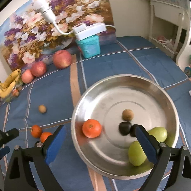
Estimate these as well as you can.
The range from the camera to the spot at (119, 99) is 9 in.
The camera depth at the steel bowl at (115, 91) is 9 in.
A string stretched from the brown fruit at (128, 115) to the spot at (40, 107) would measure 10 in.
The spot at (141, 101) and the steel bowl at (115, 91) are 3 in apart.
The z-distance from the camera to the brown fruit at (128, 115) is 7 in.
